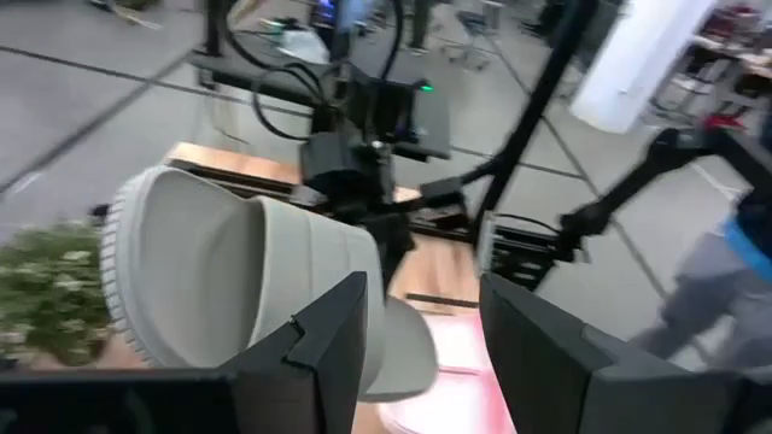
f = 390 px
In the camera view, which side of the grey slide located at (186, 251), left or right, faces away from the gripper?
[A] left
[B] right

[A]

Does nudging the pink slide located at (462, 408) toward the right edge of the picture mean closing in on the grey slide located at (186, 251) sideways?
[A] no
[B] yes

[A]

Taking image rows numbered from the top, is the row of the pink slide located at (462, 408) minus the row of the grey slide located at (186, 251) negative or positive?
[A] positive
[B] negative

[A]

